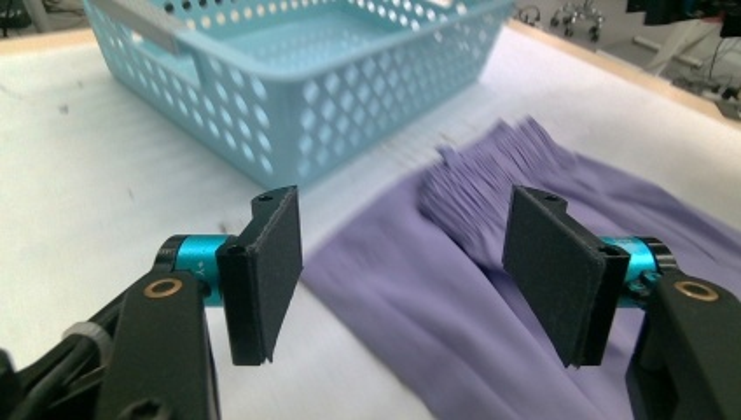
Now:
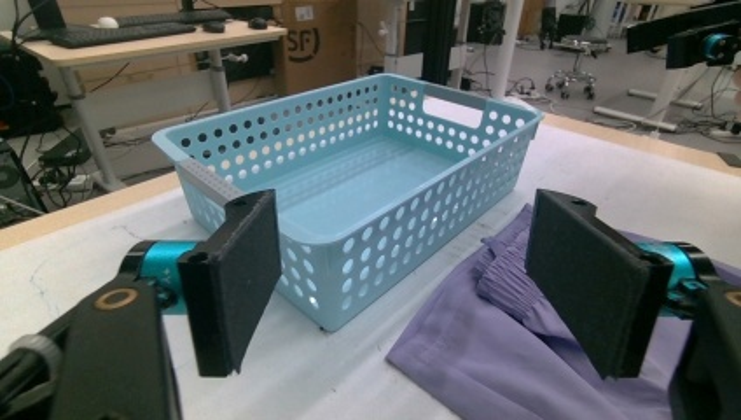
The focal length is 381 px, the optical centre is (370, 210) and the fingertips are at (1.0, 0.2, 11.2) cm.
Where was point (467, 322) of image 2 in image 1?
[399, 241]
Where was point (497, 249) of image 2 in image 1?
[452, 161]
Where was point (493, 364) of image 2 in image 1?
[419, 292]
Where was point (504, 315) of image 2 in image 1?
[443, 237]
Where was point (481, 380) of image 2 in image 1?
[401, 309]
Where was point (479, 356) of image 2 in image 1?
[405, 280]
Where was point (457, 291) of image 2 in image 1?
[394, 203]
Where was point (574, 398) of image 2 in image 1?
[503, 339]
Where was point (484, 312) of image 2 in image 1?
[422, 231]
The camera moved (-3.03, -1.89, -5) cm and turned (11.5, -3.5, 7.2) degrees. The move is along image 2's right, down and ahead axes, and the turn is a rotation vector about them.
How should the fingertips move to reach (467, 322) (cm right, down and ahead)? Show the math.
Match in image 1: (399, 241)
Lens distortion: small
With the camera's turn undone = (399, 241) rotated by (-11.5, 3.5, -7.2) degrees = (433, 315)
Shift in x = 433 − 467 = -34 px
Pixels from centre = 433 − 370 = 63 px
Depth = (focal length × move right − pixels from centre × move ahead) ÷ shift = (381 × (-3.03) − 63 × (-5)) ÷ (-34) = (-1154.43 − (-315)) ÷ (-34) = -839.43 ÷ (-34) = 24.7 cm
Right of the camera = (x − centre x) × depth ÷ focal length = (467 − 370) × 24.7 ÷ 381 = 6.3 cm
Down from the camera = (y − centre y) × depth ÷ focal length = (322 − 210) × 24.7 ÷ 381 = 7.3 cm
From the fingertips = (right, down, depth) − fingertips = (6.3, 7.3, 24.7) − (1.0, 0.2, 11.2) = (5.3, 7.1, 13.5) cm
Would closing now pinch that exact spot? no
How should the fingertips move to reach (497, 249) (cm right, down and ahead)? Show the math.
Match in image 1: (452, 161)
Lens distortion: small
With the camera's turn undone = (452, 161) rotated by (-11.5, 3.5, -7.2) degrees = (474, 226)
Shift in x = 474 − 497 = -23 px
Pixels from centre = 474 − 370 = 104 px
Depth = (focal length × move right − pixels from centre × move ahead) ÷ shift = (381 × (-3.03) − 104 × (-5)) ÷ (-23) = (-1154.43 − (-520)) ÷ (-23) = -634.43 ÷ (-23) = 27.6 cm
Right of the camera = (x − centre x) × depth ÷ focal length = (497 − 370) × 27.6 ÷ 381 = 9.2 cm
Down from the camera = (y − centre y) × depth ÷ focal length = (249 − 210) × 27.6 ÷ 381 = 2.8 cm
From the fingertips = (right, down, depth) − fingertips = (9.2, 2.8, 27.6) − (1.0, 0.2, 11.2) = (8.2, 2.6, 16.4) cm
Would closing now pinch that exact spot? no
